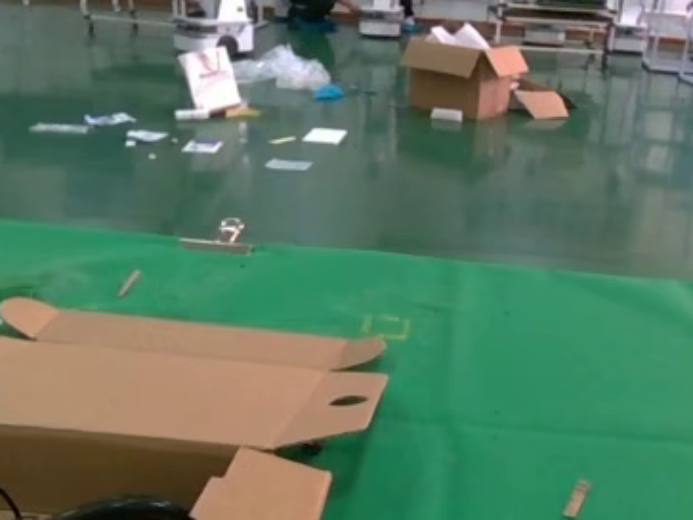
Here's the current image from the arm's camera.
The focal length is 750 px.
Quick check: how far is the spot at pixel <556, 186> from the spot at pixel <165, 379>? Answer in a sentence. A string stretched from the spot at pixel <556, 186> to the spot at pixel <165, 379> would measure 3.1 m.
what's the real distance the spot at pixel <48, 119> to the spot at pixel <146, 224>
Answer in a sentence. The spot at pixel <48, 119> and the spot at pixel <146, 224> are 1.5 m apart.
For my depth test, please say which of the spot at pixel <54, 6> and the spot at pixel <258, 281> is the farther object. Answer in a sentence. Between the spot at pixel <54, 6> and the spot at pixel <258, 281>, the object deeper in the scene is the spot at pixel <54, 6>.
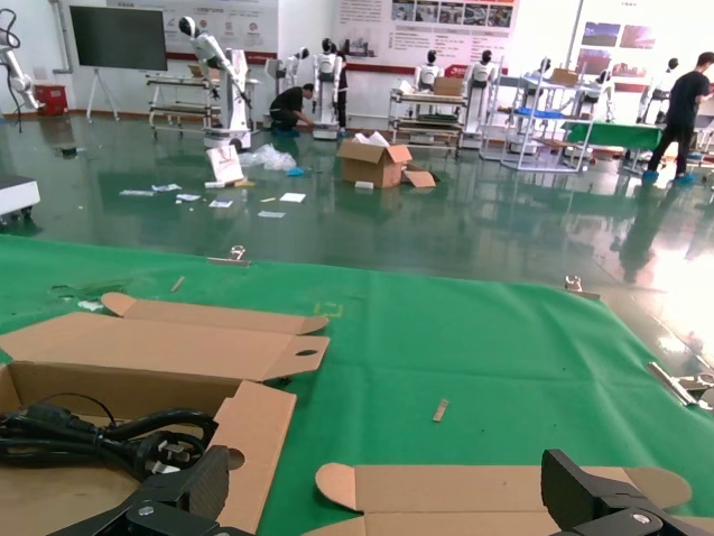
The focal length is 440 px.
Quick check: how far is the spot at pixel <484, 190> from the spot at pixel <331, 405>? Answer in a sentence. A string stretched from the spot at pixel <484, 190> to the spot at pixel <331, 405> would measure 4.4 m.
what's the real distance the spot at pixel <221, 210> to the spot at pixel <184, 340>
Answer in a sentence. The spot at pixel <221, 210> and the spot at pixel <184, 340> are 3.1 m apart.
For my depth test, please say which of the spot at pixel <435, 305> and the spot at pixel <221, 210> is the farther object. Answer in a sentence. Between the spot at pixel <435, 305> and the spot at pixel <221, 210>, the object deeper in the scene is the spot at pixel <221, 210>.
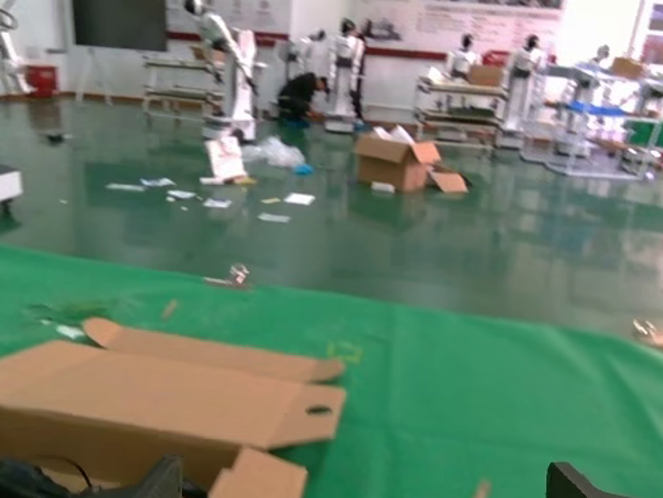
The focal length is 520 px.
Quick check: how far is the spot at pixel <634, 245> from the spot at pixel <536, 366>? Answer in a sentence. A string stretched from the spot at pixel <634, 245> to the spot at pixel <536, 366> would measure 3.6 m.
what's the real distance the spot at pixel <468, 476> to the spot at pixel <599, 224>
Answer in a sentence. The spot at pixel <468, 476> and the spot at pixel <599, 224> are 4.1 m apart.
For my depth test, please say which of the spot at pixel <634, 245> and the spot at pixel <278, 307> is the farther object. Answer in a sentence. Between the spot at pixel <634, 245> and the spot at pixel <278, 307>, the object deeper in the scene is the spot at pixel <634, 245>.
